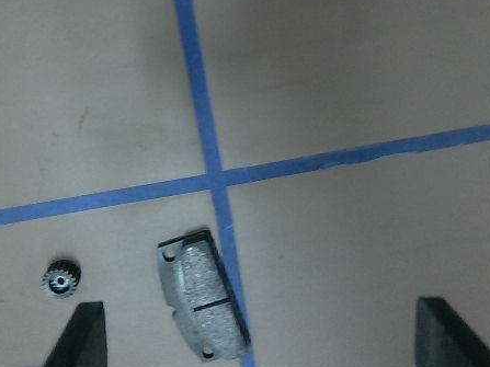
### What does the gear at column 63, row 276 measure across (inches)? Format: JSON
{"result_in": 0.8}

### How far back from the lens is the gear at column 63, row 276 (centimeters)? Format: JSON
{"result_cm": 31.2}

